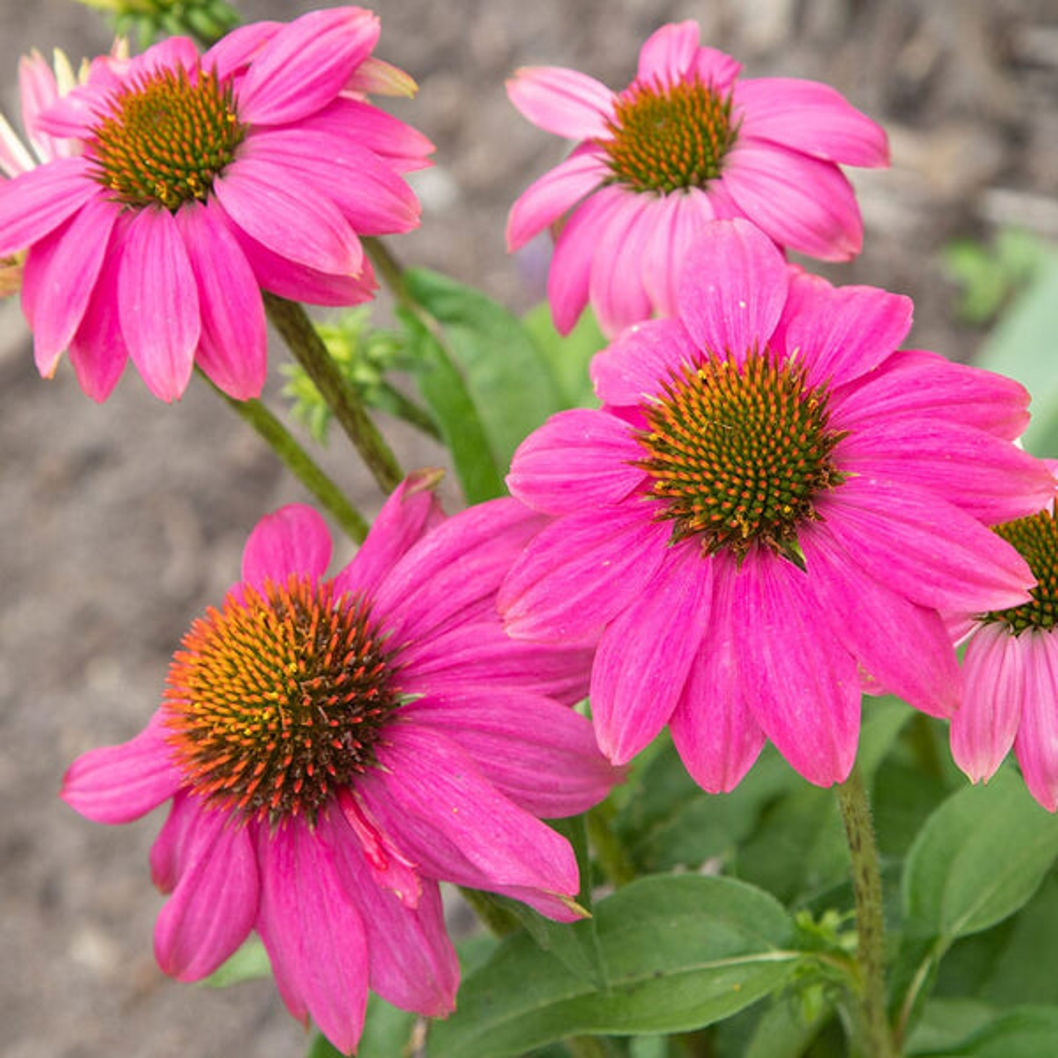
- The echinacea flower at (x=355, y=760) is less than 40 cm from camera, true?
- yes
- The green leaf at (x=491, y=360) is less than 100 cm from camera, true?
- yes
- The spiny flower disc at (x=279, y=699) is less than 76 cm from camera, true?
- yes
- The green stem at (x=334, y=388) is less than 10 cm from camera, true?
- no
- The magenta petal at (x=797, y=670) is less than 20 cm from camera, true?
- no
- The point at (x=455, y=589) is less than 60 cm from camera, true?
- yes
